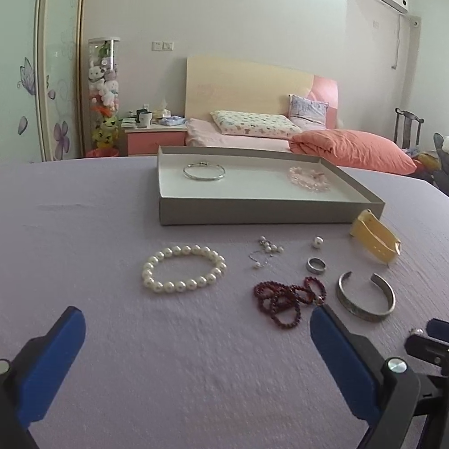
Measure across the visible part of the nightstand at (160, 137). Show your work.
True span ≈ 45.8 cm
Endpoints: (126, 143), (186, 134)
Apparent span = √((186 − 126)² + (143 − 134)²) = 61 px
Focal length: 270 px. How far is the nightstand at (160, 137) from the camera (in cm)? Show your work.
Distance from the camera = focal length × true span ÷ apparent span = 270 × 45.8 ÷ 61 = 202.7 cm
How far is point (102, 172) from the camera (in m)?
0.441
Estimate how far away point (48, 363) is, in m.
0.072
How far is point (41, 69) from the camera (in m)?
1.097
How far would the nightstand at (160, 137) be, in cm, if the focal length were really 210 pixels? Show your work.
Distance from the camera = focal length × true span ÷ apparent span = 210 × 45.8 ÷ 61 = 157.7 cm
